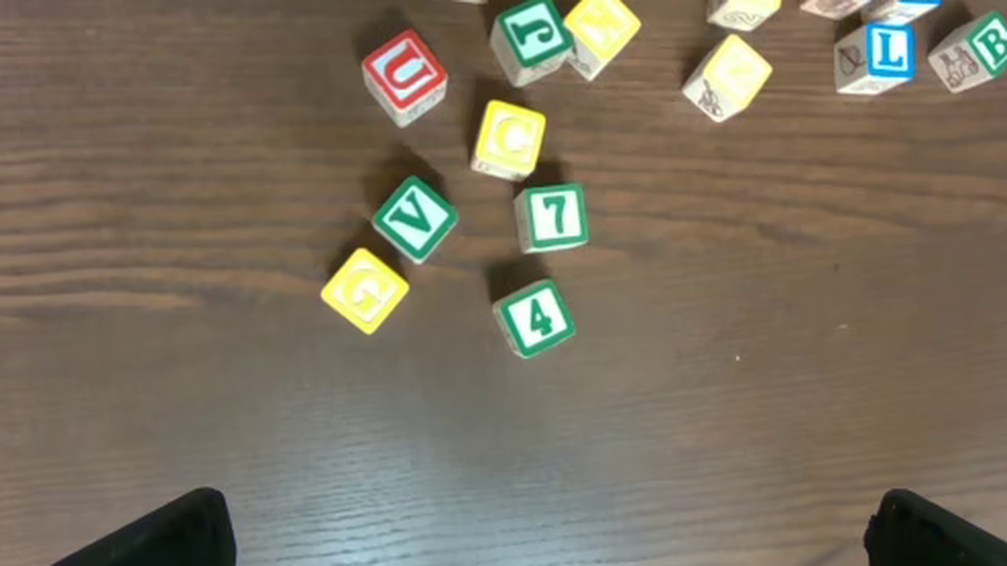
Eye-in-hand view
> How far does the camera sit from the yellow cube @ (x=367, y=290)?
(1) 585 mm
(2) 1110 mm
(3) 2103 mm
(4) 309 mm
4
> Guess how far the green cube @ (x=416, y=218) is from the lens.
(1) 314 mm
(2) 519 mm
1
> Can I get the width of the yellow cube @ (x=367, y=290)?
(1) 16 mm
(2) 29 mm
2
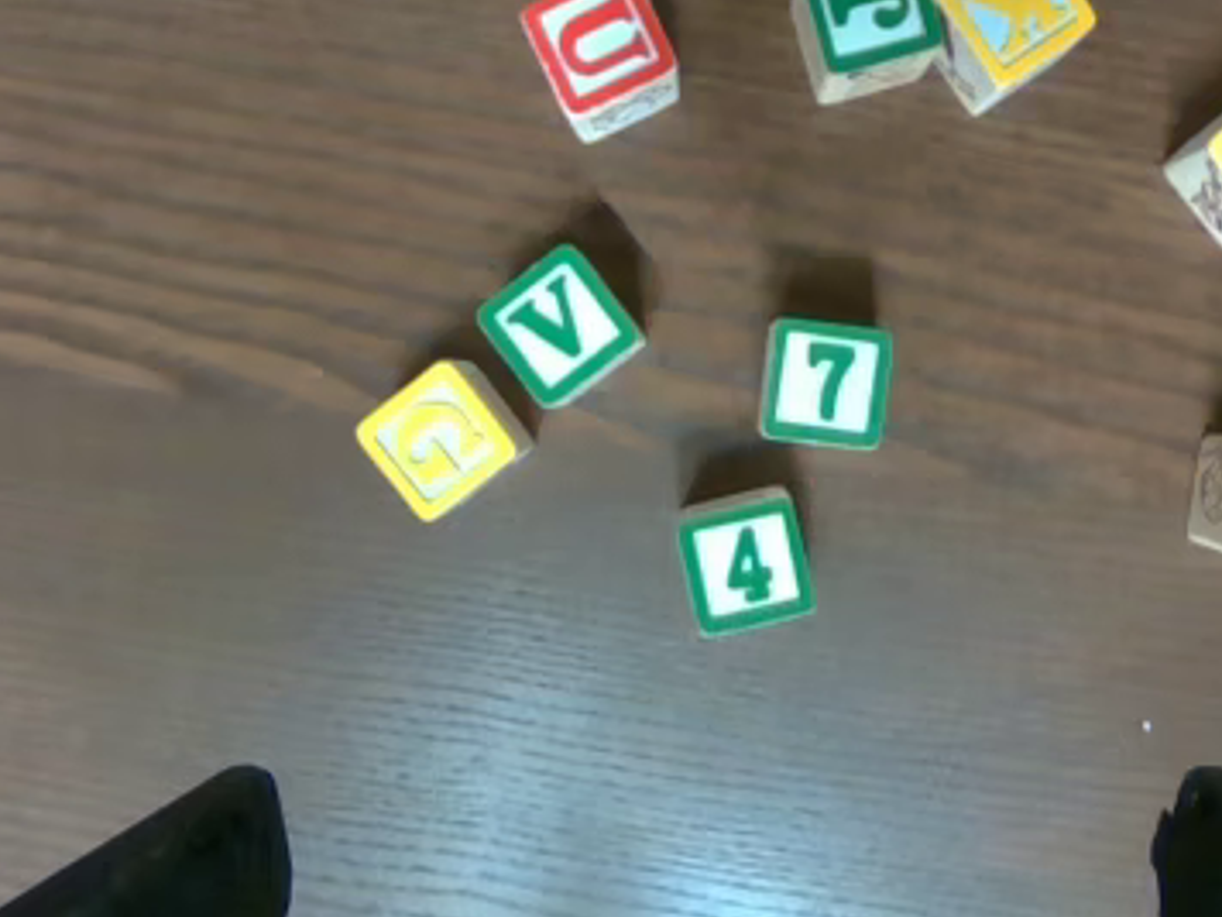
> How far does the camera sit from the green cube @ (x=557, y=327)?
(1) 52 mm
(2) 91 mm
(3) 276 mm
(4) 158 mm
3
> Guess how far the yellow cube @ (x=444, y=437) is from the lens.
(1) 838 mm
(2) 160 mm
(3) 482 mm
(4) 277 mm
4
